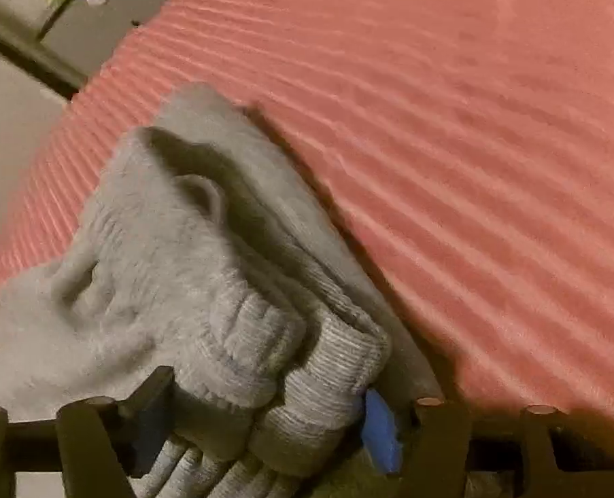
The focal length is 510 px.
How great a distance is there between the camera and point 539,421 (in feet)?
0.272

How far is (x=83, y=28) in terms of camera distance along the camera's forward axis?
129.1 cm

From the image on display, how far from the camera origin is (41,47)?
4.816 feet

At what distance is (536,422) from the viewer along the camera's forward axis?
83 millimetres

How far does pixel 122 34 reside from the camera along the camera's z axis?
135.1cm

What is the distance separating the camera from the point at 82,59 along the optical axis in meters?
1.342

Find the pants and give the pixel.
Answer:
(177, 276)

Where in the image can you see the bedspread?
(530, 72)
